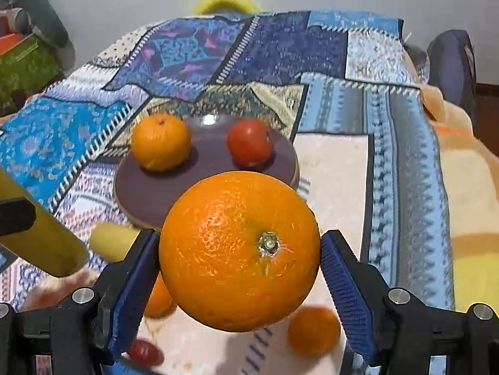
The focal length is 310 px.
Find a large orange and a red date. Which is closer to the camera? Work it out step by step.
Large orange: pixel (240, 251), depth ≈ 9.5 cm
Red date: pixel (145, 351), depth ≈ 18.0 cm
Comparison: 9.5 < 18.0
Closer: large orange
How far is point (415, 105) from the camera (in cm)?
39.3
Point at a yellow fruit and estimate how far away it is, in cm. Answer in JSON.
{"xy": [112, 240], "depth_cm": 24.8}
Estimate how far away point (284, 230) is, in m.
0.102
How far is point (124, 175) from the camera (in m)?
0.324
